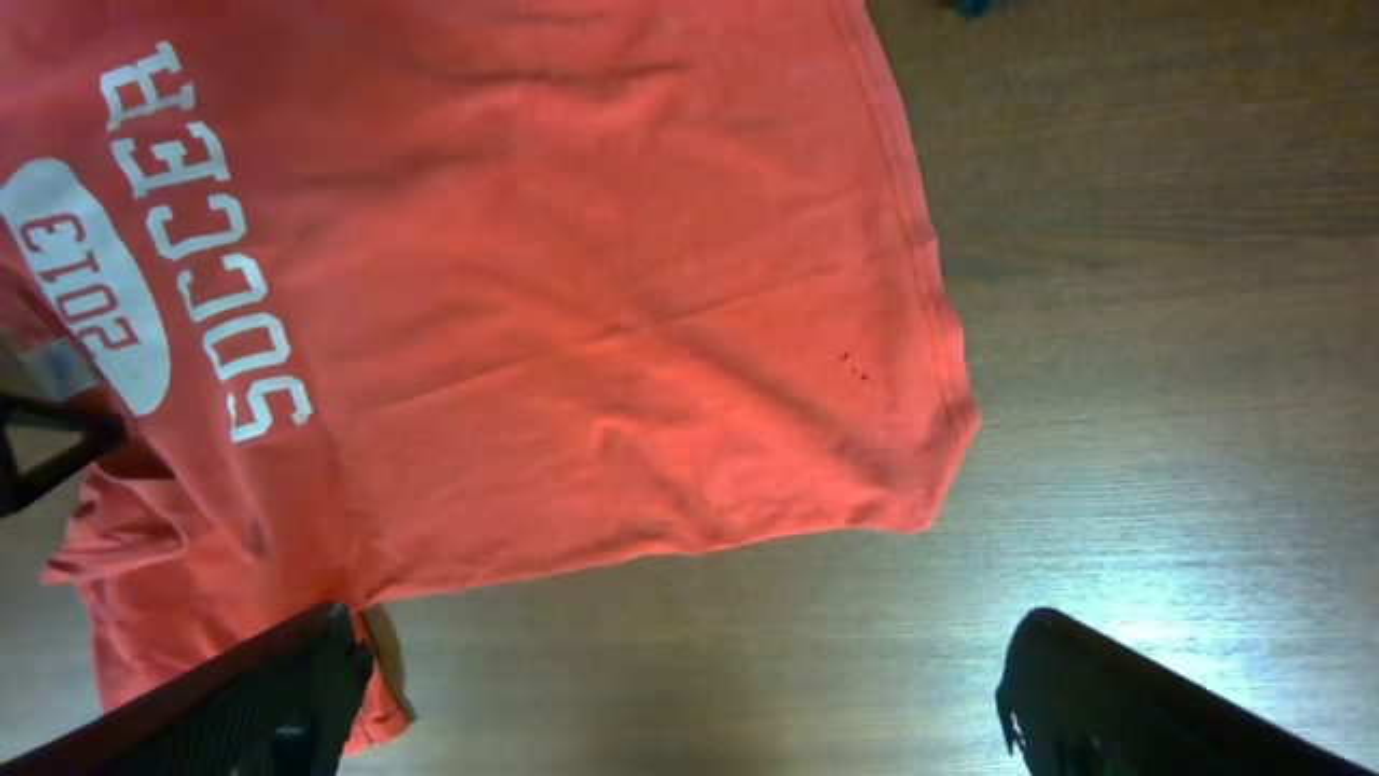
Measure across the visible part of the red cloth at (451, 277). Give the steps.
Real span: about 44.3 cm
Edge pixels: (89, 348), (918, 187)
Span in the image = sqrt((918 - 89)^2 + (348 - 187)^2) = 844 px
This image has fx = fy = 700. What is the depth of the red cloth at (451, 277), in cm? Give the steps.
Distance from the camera = focal length * real span / span in the image = 700 * 44.3 / 844 = 36.7 cm
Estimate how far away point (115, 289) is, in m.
0.37
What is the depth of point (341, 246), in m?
0.38
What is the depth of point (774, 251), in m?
0.35
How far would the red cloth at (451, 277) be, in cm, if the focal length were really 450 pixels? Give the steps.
Distance from the camera = focal length * real span / span in the image = 450 * 44.3 / 844 = 23.6 cm
